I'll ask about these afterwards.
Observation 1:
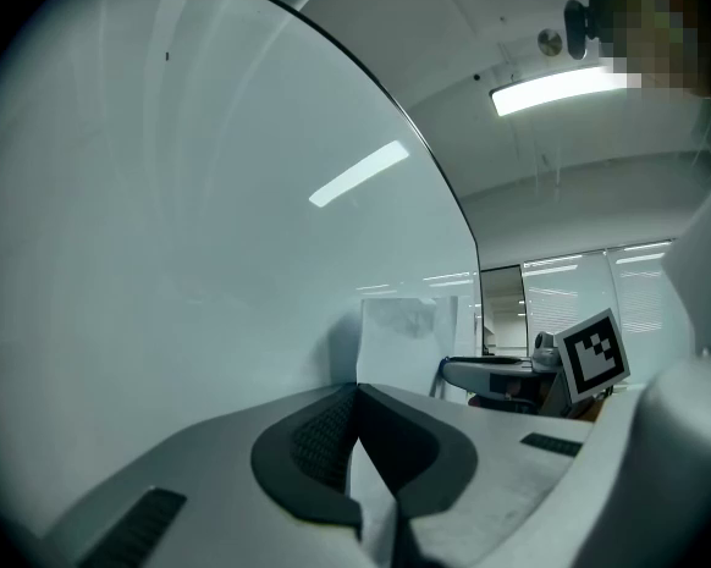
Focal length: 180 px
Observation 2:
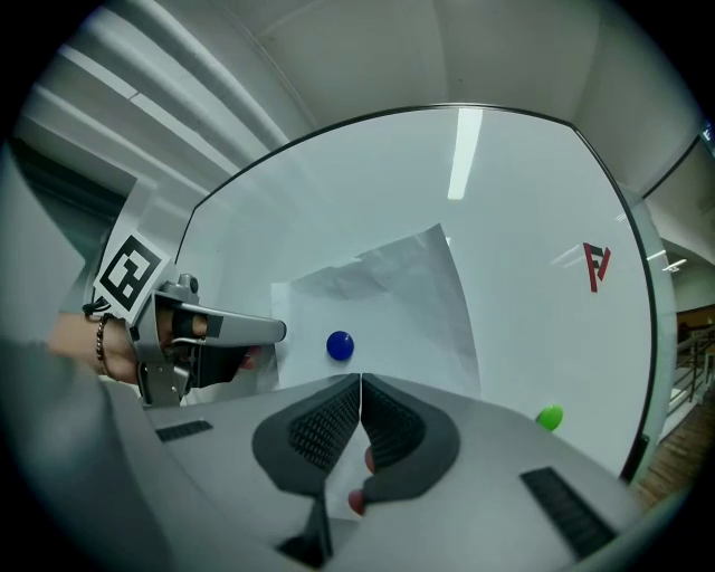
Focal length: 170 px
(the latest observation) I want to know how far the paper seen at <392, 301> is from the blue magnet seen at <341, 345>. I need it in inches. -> I'd say 2.6in.
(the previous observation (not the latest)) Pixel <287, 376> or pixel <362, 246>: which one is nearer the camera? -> Going with pixel <287, 376>.
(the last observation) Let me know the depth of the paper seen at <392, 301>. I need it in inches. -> I'd estimate 6.4in.
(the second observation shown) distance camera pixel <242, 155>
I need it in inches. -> Looks like 22.5in.
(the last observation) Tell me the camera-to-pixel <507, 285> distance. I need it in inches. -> Somewhere near 5.1in.
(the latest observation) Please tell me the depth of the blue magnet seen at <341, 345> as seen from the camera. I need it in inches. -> Its depth is about 6.3in.
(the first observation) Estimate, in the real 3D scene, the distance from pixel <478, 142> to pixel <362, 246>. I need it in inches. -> Just about 103.6in.
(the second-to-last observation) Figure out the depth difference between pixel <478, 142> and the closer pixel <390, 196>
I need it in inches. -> Looks like 57.1in.
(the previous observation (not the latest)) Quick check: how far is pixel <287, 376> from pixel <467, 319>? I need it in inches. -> Around 15.2in.
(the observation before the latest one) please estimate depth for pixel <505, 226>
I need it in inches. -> It's roughly 83.8in from the lens.
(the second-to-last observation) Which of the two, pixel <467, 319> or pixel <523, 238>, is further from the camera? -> My answer is pixel <523, 238>.
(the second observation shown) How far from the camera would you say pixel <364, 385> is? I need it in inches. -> Approximately 3.9in.
